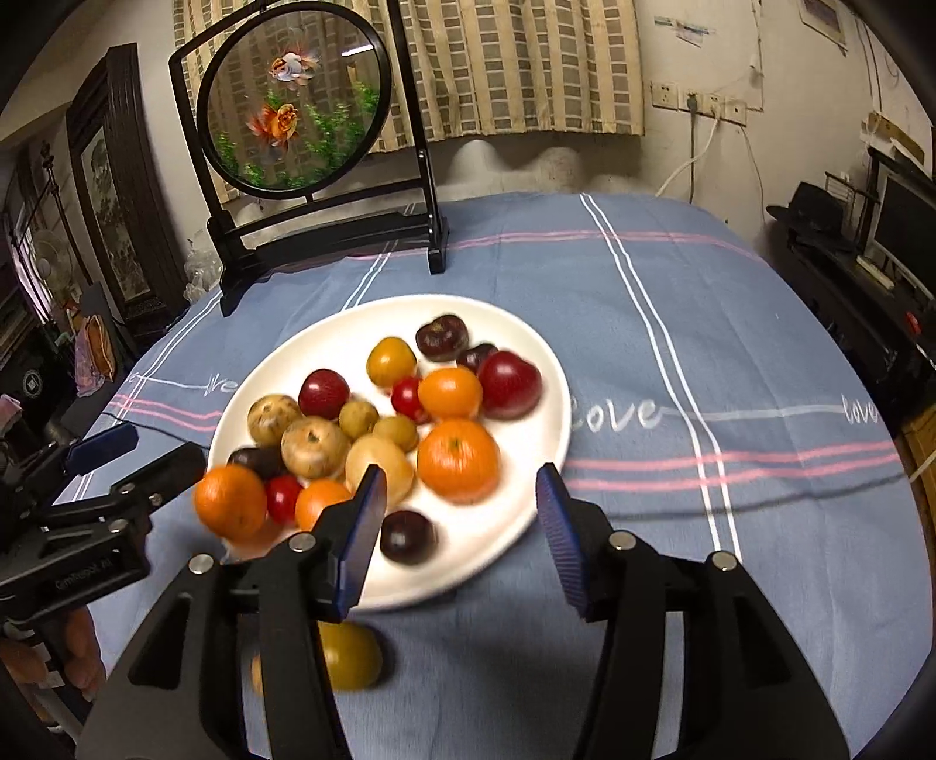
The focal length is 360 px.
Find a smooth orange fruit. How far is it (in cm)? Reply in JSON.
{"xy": [460, 458], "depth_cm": 17.8}
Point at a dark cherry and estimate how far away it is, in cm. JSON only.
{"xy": [408, 536], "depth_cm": 16.2}
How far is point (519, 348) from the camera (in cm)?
25.7
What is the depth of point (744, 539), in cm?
14.2
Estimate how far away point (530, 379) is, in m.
0.21
